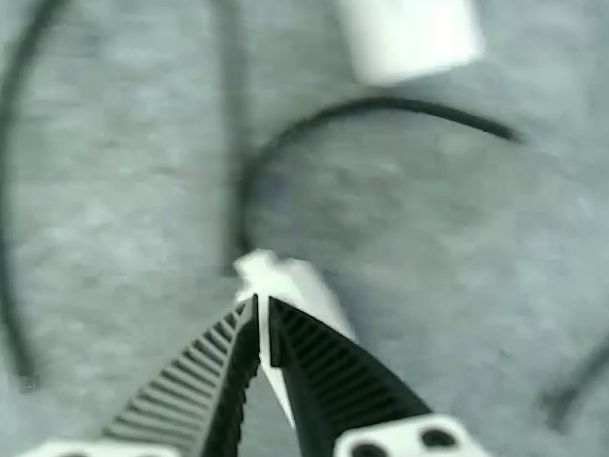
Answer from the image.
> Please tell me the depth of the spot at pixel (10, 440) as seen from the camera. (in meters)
0.139 meters
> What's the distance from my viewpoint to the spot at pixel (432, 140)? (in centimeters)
14.4 centimeters
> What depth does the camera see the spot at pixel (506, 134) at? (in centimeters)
14.7 centimeters
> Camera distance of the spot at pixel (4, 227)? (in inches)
5.2 inches
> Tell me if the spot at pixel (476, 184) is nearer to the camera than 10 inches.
Yes
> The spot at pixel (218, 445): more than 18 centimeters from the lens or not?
No
